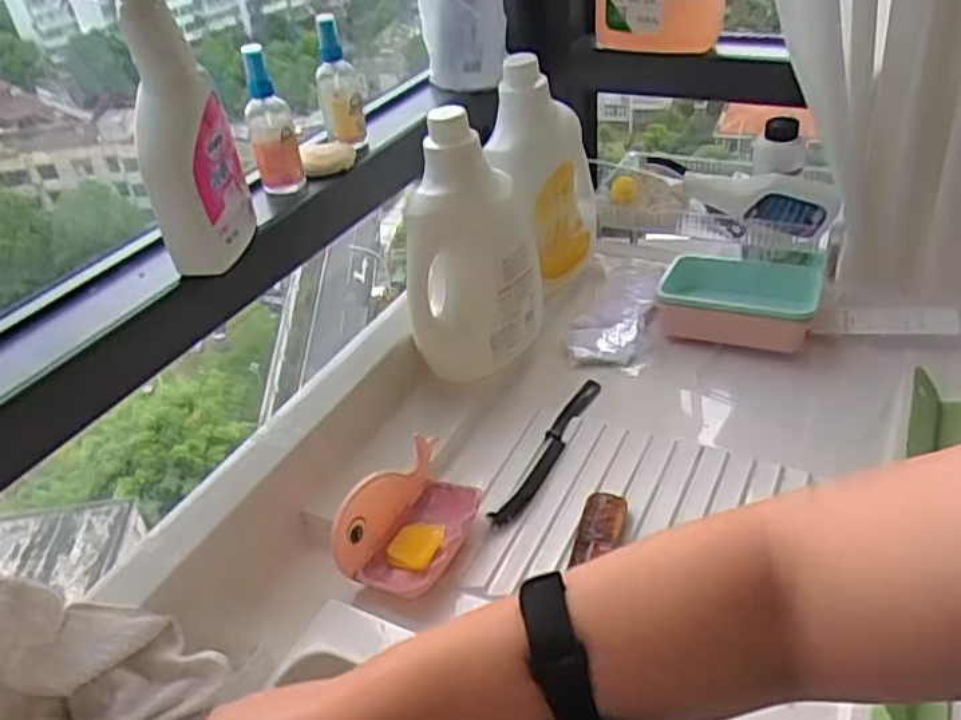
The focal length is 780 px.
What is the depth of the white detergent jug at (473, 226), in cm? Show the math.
Opposite edges: (463, 107), (470, 382)
True size ≈ 29.1 cm
Apparent size = sqrt((470 - 463)^2 + (382 - 107)^2) = 275 px
Depth = focal length * true size / apparent size = 780 * 29.1 / 275 = 82.5 cm
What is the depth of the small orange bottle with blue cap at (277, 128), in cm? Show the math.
Opposite edges: (254, 42), (284, 194)
True size ≈ 14.7 cm
Apparent size = sqrt((284 - 254)^2 + (194 - 42)^2) = 155 px
Depth = focal length * true size / apparent size = 780 * 14.7 / 155 = 74.0 cm
